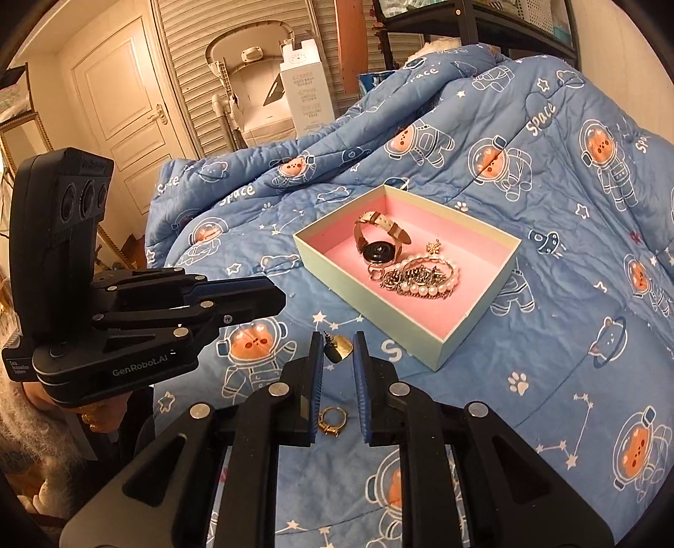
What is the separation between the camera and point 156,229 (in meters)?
0.411

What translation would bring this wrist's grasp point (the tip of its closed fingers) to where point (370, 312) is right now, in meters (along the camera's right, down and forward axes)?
(0.029, 0.000, 0.100)

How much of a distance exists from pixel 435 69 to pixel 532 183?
272 mm

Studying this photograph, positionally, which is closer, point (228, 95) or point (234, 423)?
point (234, 423)

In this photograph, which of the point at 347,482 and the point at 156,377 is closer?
the point at 156,377

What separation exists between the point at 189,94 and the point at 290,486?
1720 mm

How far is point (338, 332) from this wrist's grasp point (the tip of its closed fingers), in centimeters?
10.9

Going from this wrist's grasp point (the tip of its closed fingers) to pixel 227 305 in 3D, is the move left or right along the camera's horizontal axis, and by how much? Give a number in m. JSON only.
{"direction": "left", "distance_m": 0.059}

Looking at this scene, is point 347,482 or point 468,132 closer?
point 347,482

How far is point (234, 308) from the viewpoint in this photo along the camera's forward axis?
13.0 cm

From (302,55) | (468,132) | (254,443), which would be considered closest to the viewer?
(254,443)

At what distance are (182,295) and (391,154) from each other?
0.367 metres

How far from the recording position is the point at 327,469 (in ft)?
0.490

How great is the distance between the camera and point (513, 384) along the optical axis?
16.2cm

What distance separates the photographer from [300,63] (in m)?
0.507

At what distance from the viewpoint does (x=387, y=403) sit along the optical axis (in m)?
0.076

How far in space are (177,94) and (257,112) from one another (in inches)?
21.68

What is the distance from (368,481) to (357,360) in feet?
0.392

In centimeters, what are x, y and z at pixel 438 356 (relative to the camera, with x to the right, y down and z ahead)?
(7.5, 6.2, 17.2)

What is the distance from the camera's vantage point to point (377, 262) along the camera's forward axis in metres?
0.290

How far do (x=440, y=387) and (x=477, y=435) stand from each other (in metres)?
0.141

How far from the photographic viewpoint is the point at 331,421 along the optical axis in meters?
0.177

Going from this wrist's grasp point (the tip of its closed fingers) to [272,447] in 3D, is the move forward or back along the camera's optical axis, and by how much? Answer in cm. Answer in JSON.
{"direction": "back", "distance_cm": 7.1}

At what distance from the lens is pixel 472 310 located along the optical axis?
0.174m

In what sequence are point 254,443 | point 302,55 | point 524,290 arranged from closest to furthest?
point 254,443
point 524,290
point 302,55

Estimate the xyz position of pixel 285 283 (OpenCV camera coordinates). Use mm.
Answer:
(-59, 14, 296)

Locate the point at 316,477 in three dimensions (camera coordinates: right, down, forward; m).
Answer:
(-0.014, 0.150, 0.145)
